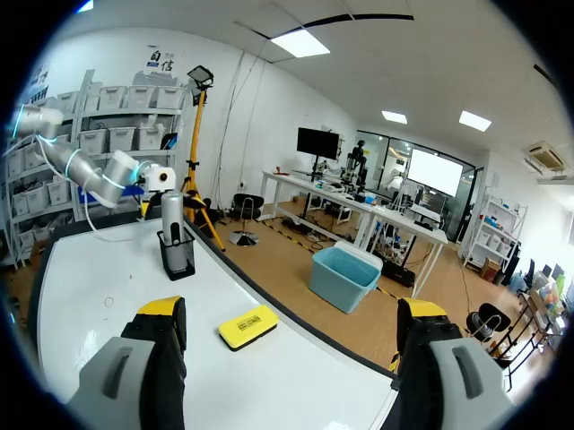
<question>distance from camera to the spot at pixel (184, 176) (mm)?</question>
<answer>2170 mm</answer>
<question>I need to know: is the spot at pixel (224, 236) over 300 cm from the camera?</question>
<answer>No</answer>
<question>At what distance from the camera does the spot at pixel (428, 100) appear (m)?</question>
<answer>2.226 m</answer>
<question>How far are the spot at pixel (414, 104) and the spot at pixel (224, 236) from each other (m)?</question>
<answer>4.117 m</answer>
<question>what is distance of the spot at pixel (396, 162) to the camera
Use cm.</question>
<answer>485.9 cm</answer>
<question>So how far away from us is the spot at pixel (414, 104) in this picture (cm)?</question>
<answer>263.0 cm</answer>
